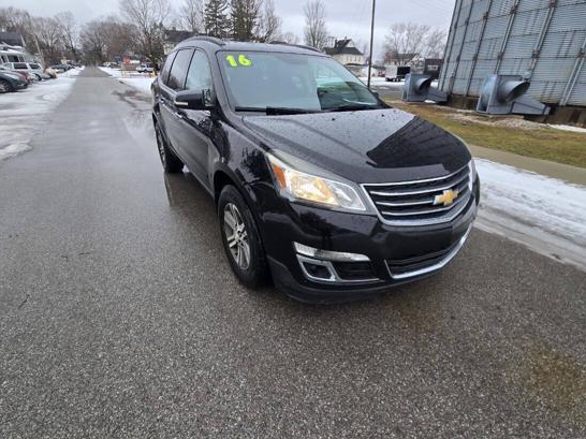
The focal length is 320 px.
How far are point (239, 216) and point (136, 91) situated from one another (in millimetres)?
22078

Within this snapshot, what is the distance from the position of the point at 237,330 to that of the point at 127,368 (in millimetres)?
662

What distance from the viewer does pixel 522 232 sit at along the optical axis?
348 centimetres

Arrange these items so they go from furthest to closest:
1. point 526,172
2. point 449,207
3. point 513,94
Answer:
point 513,94
point 526,172
point 449,207

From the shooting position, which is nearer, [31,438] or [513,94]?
[31,438]

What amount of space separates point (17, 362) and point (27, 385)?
0.23 m

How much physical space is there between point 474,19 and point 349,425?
54.6 feet

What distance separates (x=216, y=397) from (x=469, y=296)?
1985 mm

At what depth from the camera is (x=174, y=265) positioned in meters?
2.88

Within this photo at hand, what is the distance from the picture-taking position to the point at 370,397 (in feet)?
5.83

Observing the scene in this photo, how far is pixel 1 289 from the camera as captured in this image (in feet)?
8.42

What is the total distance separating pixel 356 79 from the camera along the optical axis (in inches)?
140

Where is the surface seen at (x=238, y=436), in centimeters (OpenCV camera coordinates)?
(-26, 104, 159)

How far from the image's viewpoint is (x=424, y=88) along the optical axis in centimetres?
1463

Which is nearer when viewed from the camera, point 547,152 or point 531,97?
point 547,152

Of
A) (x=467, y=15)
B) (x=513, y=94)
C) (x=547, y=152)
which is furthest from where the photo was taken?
(x=467, y=15)

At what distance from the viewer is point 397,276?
1964mm

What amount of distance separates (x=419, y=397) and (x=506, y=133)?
28.9 feet

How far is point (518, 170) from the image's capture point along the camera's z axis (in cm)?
521

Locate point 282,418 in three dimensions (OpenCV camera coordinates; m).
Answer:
(-0.05, 1.00, 1.67)

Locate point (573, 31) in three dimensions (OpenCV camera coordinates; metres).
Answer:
(8.57, -5.74, 9.37)

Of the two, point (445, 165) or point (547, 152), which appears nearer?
point (445, 165)

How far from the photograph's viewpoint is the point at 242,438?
1582 millimetres
